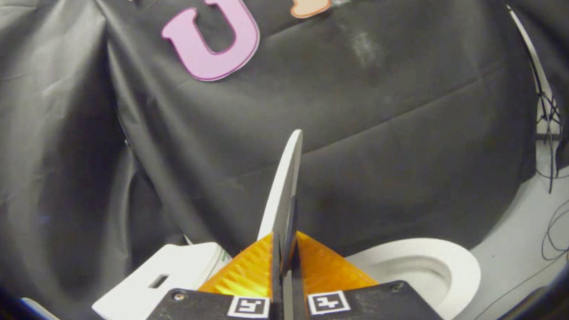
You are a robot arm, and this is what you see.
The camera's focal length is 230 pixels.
point (191, 250) or point (177, 141) in front ... point (191, 250)
viewer distance to point (320, 99) ... 52.2 cm
point (437, 50) z-depth ... 44.1 cm
distance camera to point (308, 116) ... 53.4 cm
point (93, 127) depth (from camera) ... 47.7 cm
depth reading for point (344, 21) ... 46.7 cm
